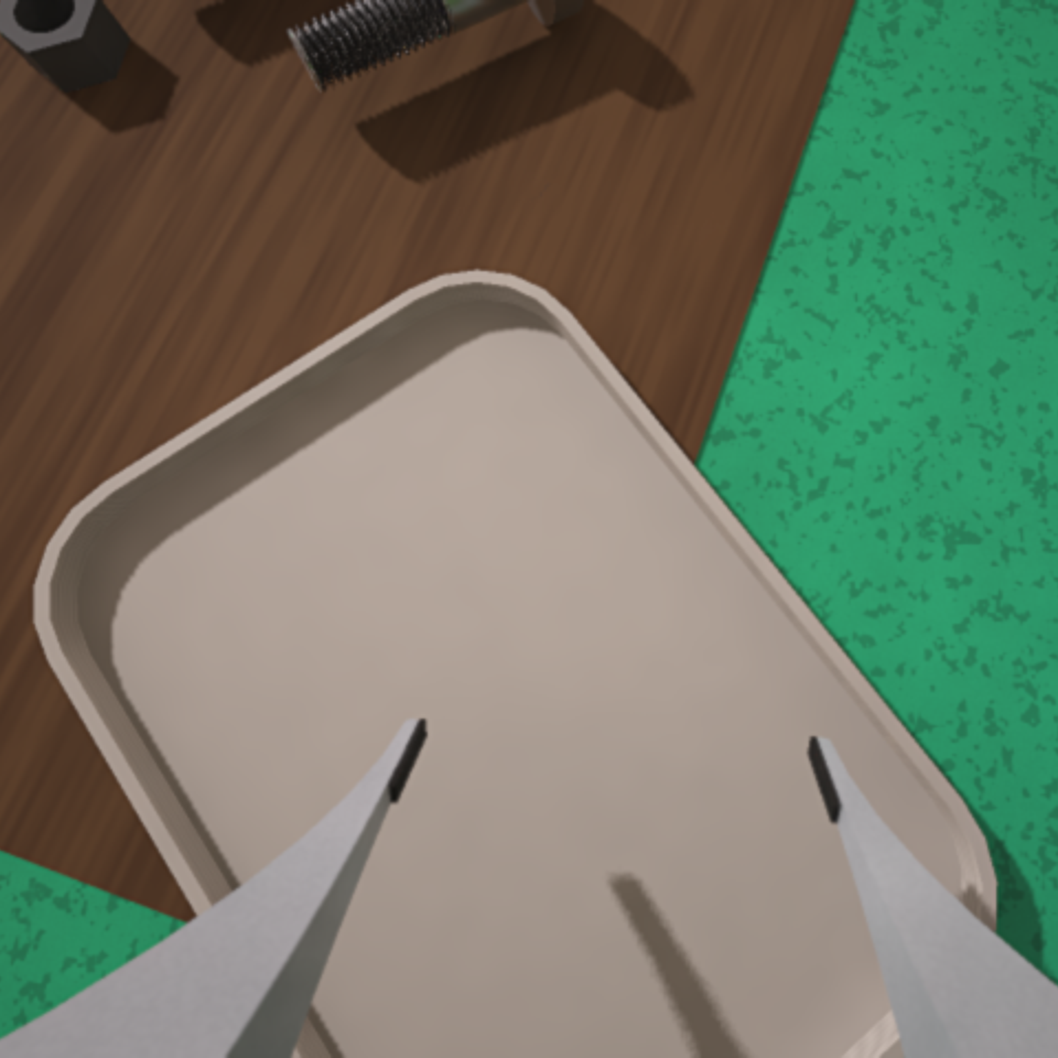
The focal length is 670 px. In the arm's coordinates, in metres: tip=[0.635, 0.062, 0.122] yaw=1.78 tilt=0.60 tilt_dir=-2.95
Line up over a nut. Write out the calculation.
Nut: pixel (67, 49)
Where the gripper would land if it went straight down: (616, 722)
Gap right in the image ≈ -0.163 m
Gap up in the image ≈ 0.175 m
Image right, in the arm's axes = (cos(yaw), sin(yaw)) = (cos(1.78), sin(1.78)) = (-0.208, 0.978)
Image up, in the arm's axes = (-sin(yaw), cos(yaw)) = (-0.978, -0.208)
Move = gap right · image right + gap up · image up = -0.163 · (-0.208, 0.978) + 0.175 · (-0.978, -0.208) = (-0.137, -0.196) m
Goal = tip + move = (0.635, 0.062) + (-0.137, -0.196) = (0.498, -0.134) m
Distance to move = √((-0.137)² + (-0.196)²) = 0.239 m
Lined up already (within 0.02 m)? 0.239 ≥ 0.02, so no
